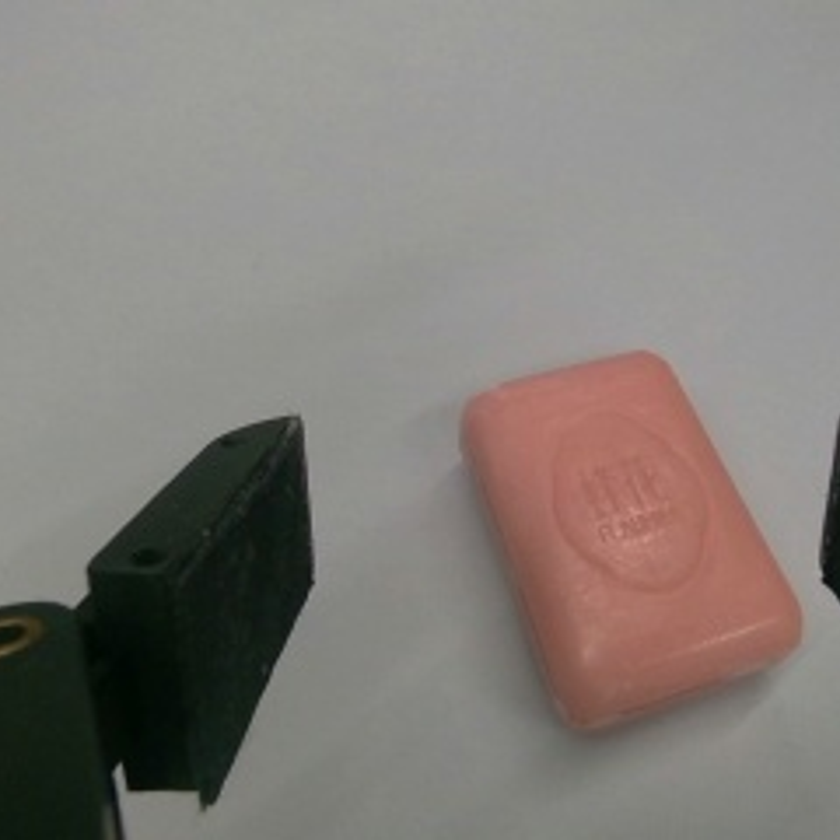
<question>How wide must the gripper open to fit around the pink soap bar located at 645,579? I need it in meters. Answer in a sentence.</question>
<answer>To fit around the pink soap bar located at 645,579, the fingers should spread 0.052 meters.</answer>
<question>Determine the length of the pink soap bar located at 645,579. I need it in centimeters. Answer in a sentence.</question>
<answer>From one end to the other, the pink soap bar located at 645,579 is roughly 7.4 centimeters.</answer>
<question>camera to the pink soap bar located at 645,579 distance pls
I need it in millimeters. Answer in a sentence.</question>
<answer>Along the camera's viewing axis, the pink soap bar located at 645,579 is 153 millimeters out.</answer>
